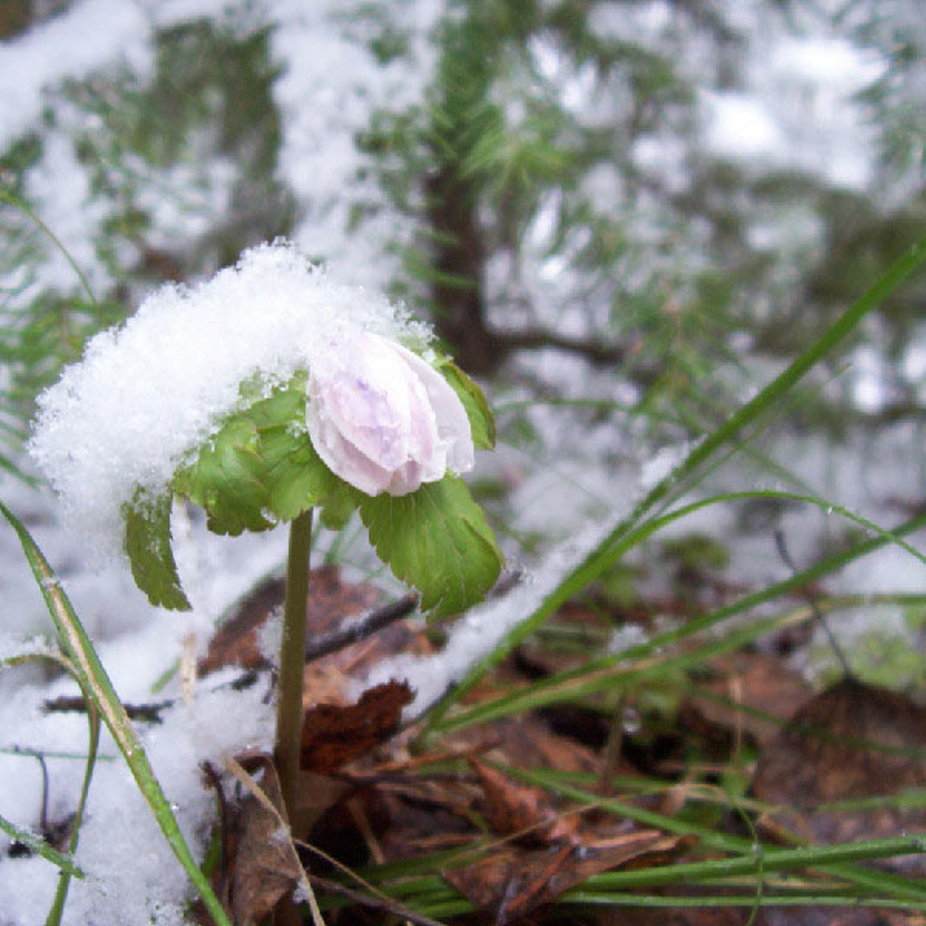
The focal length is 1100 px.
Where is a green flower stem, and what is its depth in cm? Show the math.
Pixel: (292, 662)
Edge pixels: (286, 817), (307, 508)
Apparent size = sqrt((307 - 286)**2 + (817 - 508)**2) = 310 px
True size ~ 3.3 cm
Distance = focal length * true size / apparent size = 1100 * 3.3 / 310 = 11.7 cm
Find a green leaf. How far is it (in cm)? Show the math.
Pixel: (258, 466)
Edge pixels: (207, 513), (304, 423)
Apparent size = sqrt((304 - 207)**2 + (513 - 423)**2) = 132 px
True size ~ 1.2 cm
Distance = focal length * true size / apparent size = 1100 * 1.2 / 132 = 10.0 cm
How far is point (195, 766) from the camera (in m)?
0.131
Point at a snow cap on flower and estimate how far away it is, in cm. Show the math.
Pixel: (190, 375)
Edge pixels: (45, 474), (341, 283)
Apparent size = sqrt((341 - 45)**2 + (474 - 283)**2) = 352 px
True size ~ 3.5 cm
Distance = focal length * true size / apparent size = 1100 * 3.5 / 352 = 10.9 cm
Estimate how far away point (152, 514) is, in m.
0.104
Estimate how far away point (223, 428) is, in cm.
10.3
